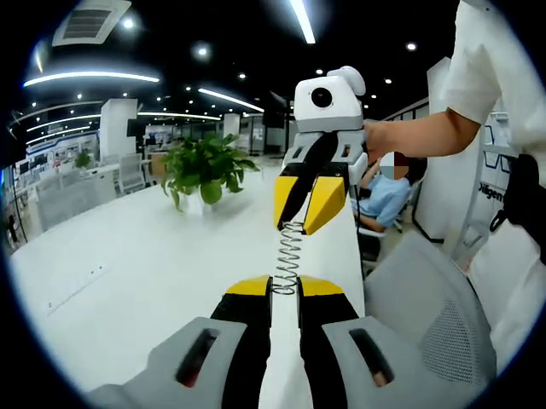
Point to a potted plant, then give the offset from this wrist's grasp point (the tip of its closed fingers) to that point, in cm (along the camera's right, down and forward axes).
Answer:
[206,170], offset (-24.9, -15.2, 44.2)

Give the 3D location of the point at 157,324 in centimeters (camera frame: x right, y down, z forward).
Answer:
(-21.4, 21.8, 20.1)

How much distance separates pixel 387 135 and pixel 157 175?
473.2cm

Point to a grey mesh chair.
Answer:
[444, 324]

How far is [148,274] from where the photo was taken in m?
0.310

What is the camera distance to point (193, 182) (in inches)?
21.38

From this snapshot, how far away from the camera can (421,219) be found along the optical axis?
7.491 ft

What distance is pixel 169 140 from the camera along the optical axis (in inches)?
202.93

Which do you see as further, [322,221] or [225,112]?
[225,112]

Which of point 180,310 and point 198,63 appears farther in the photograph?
point 198,63

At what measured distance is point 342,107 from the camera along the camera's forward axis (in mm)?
166

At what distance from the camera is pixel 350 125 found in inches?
6.92

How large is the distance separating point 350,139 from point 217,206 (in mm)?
667

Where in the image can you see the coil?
(289, 256)

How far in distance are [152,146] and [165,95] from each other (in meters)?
1.773

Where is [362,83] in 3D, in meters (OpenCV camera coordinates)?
(0.096, -0.136, 0.164)

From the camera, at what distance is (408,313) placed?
0.638ft

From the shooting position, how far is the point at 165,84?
3511mm

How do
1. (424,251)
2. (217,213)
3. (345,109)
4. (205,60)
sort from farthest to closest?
(205,60) → (217,213) → (424,251) → (345,109)

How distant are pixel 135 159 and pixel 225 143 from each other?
107.47 inches
